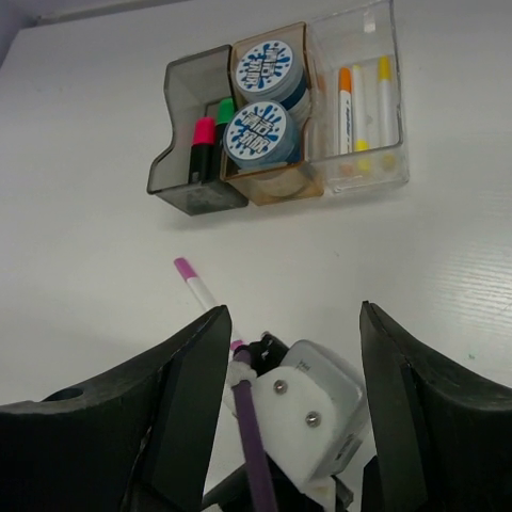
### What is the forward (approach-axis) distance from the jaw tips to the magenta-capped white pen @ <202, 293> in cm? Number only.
15.9

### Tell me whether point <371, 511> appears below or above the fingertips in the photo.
below

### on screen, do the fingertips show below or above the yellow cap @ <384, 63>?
below

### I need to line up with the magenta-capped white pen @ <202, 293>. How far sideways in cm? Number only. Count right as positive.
-9.9

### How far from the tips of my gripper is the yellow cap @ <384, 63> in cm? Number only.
35.7

